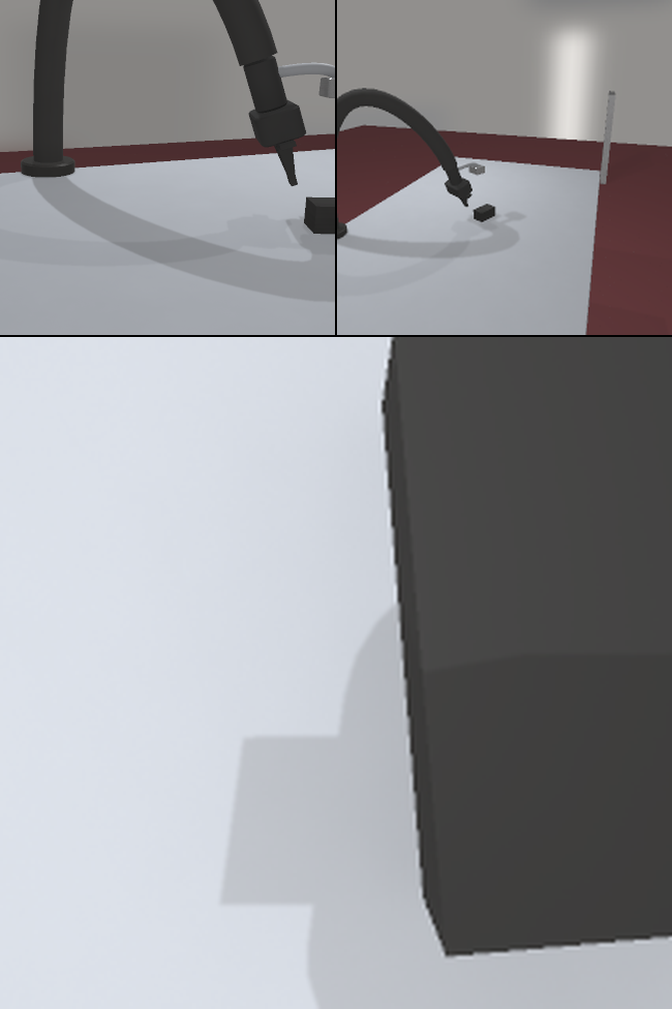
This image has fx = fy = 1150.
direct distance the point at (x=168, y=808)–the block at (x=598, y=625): 6cm
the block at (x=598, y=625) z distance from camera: 12cm
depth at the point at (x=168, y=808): 15cm
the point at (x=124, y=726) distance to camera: 15cm
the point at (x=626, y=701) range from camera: 12cm
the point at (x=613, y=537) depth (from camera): 12cm
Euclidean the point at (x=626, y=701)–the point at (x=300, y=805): 5cm
